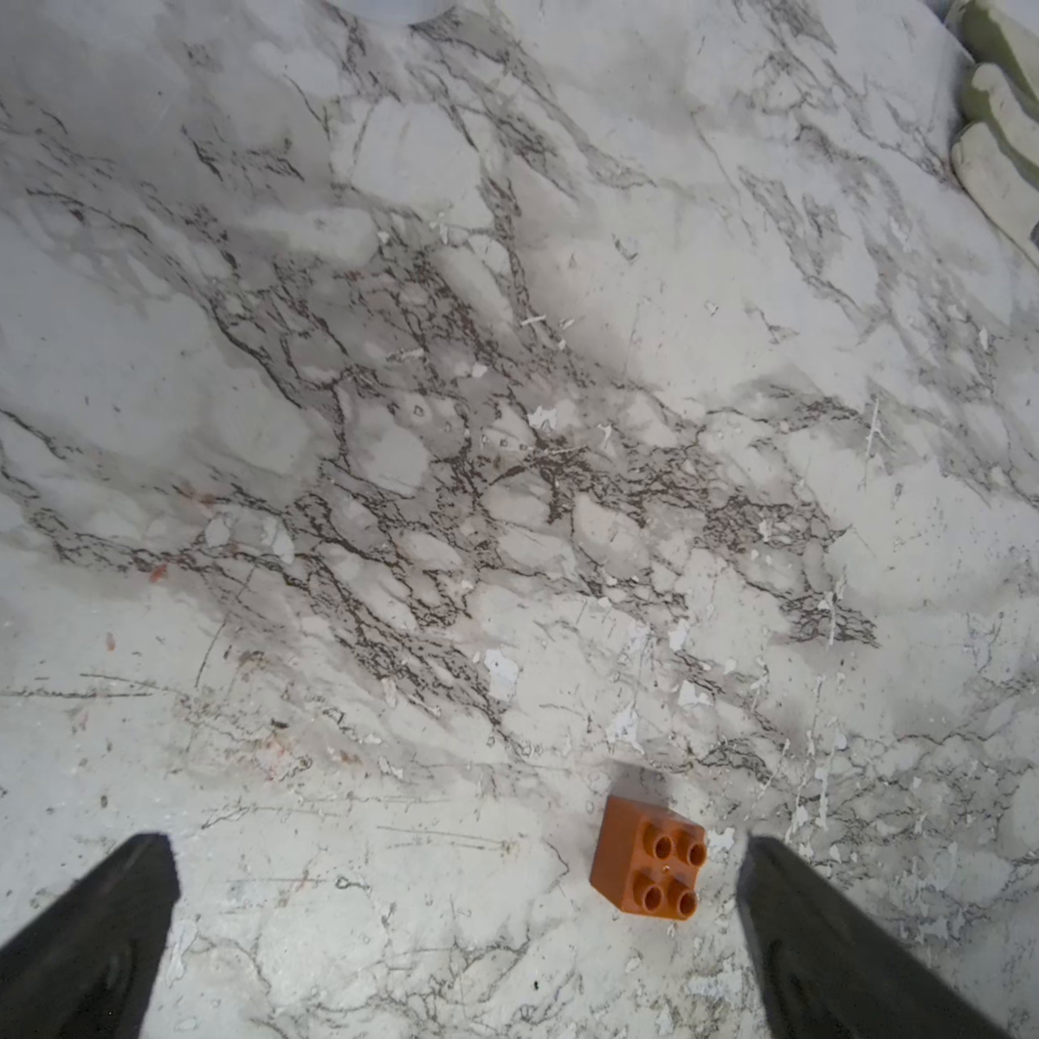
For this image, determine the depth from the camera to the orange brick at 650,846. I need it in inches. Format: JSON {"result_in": 7.9}
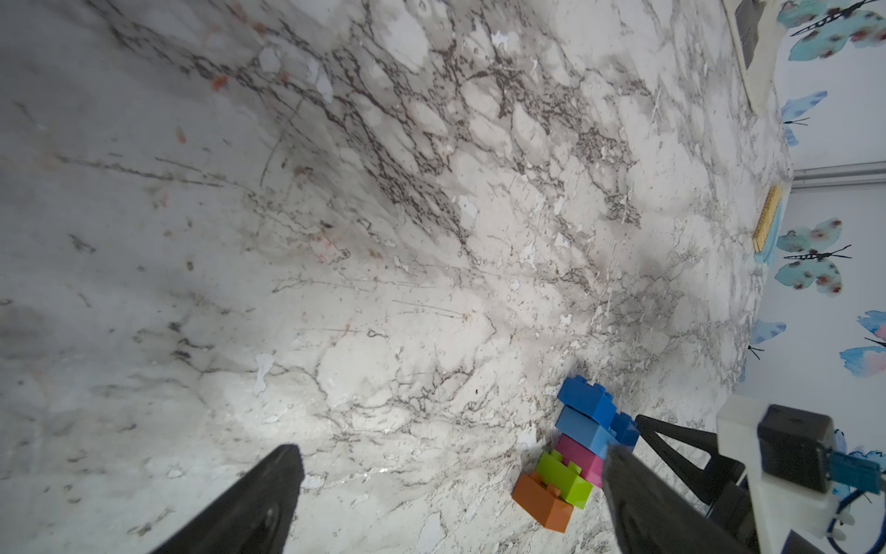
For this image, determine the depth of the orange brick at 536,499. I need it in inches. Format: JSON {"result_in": 9.0}
